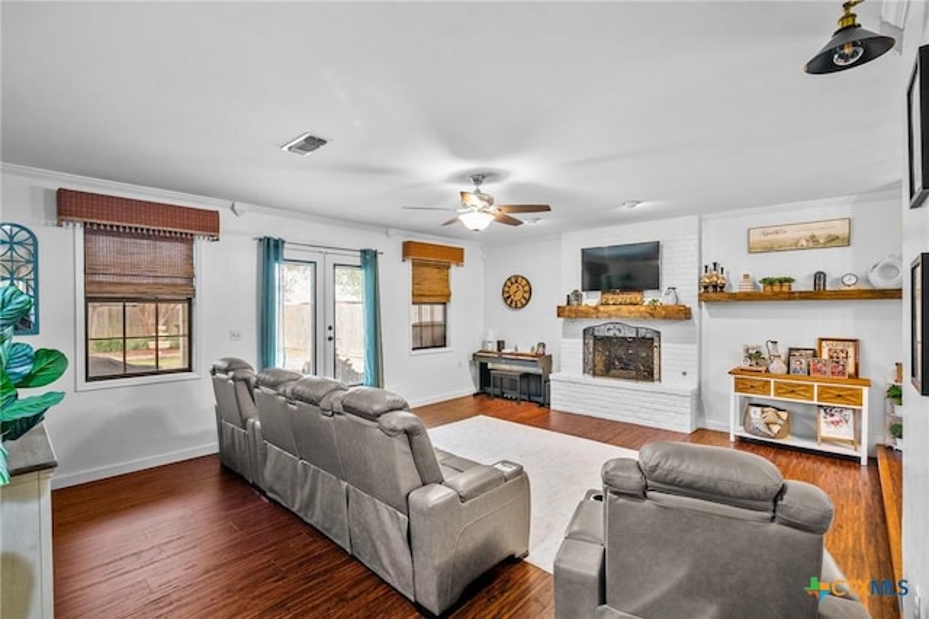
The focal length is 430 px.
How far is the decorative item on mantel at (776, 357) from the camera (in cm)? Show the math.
Edge pixels: (775, 340), (777, 374)
Physical span ≈ 37.7 cm
Apparent span = √((777 - 775)² + (374 - 340)²) = 34 px
Depth = focal length × physical span / apparent span = 430 × 37.7 / 34 = 476.8 cm
